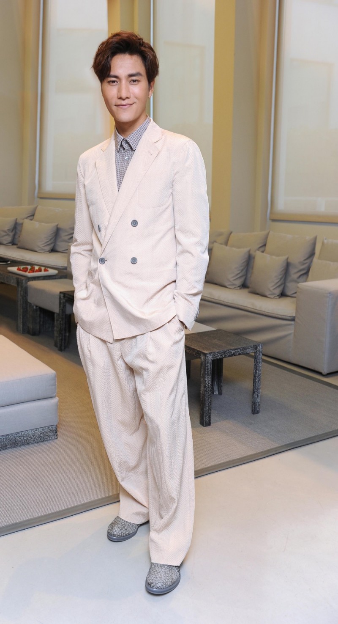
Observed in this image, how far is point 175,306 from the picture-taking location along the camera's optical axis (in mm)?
1755

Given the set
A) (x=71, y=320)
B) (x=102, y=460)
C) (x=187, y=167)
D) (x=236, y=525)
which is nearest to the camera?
(x=187, y=167)

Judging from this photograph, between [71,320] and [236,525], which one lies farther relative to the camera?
[71,320]

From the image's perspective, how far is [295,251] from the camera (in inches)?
190

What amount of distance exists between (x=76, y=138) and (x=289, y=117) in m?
4.04

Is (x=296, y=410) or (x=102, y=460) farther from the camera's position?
(x=296, y=410)

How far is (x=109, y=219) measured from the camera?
5.77 feet

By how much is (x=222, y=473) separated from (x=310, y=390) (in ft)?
4.35

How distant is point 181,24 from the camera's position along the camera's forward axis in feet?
23.8

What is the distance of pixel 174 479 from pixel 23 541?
26.1 inches

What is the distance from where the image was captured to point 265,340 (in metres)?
4.46

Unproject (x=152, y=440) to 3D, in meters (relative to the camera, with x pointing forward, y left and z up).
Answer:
(1.80, 0.05, -0.38)

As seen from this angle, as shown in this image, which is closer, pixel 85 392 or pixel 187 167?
pixel 187 167

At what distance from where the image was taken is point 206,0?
6.80m

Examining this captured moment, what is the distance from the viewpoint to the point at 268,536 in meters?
2.15

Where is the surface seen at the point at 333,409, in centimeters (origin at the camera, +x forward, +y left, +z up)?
(344, -93, -55)

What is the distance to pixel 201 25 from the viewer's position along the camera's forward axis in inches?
271

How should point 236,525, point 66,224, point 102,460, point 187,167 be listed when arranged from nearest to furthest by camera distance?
point 187,167, point 236,525, point 102,460, point 66,224

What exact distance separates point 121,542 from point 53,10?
29.9 feet

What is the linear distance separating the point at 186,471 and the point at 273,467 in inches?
38.7

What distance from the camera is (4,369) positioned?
9.52 feet

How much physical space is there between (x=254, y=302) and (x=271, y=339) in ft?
1.20

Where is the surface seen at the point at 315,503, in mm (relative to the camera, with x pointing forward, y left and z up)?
(2400, -579, -753)
